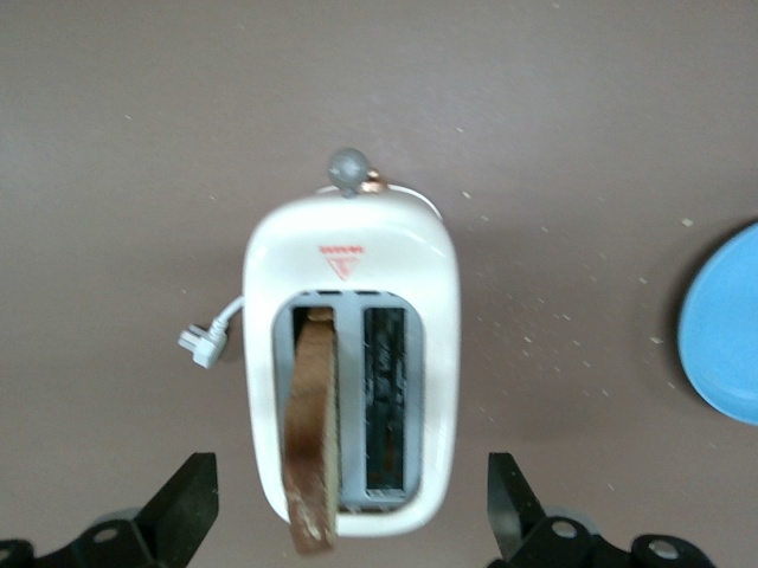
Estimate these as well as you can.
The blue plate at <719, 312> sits 40.2 centimeters from the gripper's fingertips.
